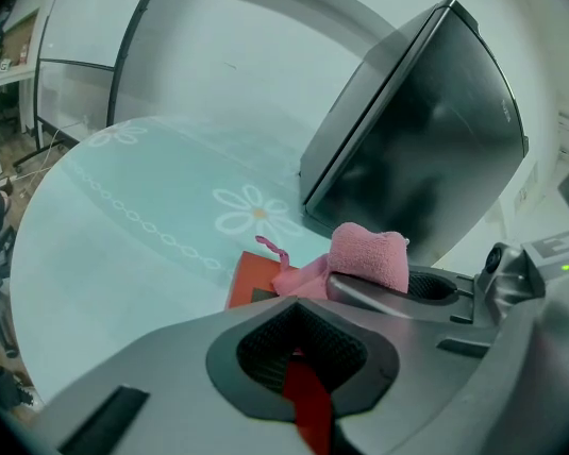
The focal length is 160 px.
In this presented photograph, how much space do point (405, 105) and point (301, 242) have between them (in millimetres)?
252

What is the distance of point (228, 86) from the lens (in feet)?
1.848

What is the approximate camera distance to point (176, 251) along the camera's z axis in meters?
0.149

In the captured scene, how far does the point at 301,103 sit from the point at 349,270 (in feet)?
2.529

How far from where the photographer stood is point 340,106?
0.314 metres

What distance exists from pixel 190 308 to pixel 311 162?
1.189 ft

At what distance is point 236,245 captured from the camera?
193 millimetres

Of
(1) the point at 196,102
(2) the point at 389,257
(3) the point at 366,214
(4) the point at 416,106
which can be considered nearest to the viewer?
(2) the point at 389,257

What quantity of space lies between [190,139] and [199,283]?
0.345 meters

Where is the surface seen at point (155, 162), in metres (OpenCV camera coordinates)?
(-0.216, -0.104, 0.217)

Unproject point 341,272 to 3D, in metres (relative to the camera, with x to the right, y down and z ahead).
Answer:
(0.040, 0.032, 0.107)

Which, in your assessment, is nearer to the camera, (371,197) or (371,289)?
(371,289)

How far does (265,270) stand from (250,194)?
0.177 meters

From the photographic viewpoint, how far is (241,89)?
57.3cm

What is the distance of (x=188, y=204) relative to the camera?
0.197 metres

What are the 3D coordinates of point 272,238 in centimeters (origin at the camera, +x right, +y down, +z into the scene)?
(-1.7, 1.6, 23.1)

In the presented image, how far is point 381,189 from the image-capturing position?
0.715 ft

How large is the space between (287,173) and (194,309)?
396mm

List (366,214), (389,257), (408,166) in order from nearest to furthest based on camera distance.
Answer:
(389,257), (408,166), (366,214)

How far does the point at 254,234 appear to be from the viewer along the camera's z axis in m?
0.220

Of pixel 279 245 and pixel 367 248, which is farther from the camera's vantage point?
pixel 279 245

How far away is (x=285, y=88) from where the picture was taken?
563mm

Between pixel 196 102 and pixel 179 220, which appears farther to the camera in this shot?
pixel 196 102
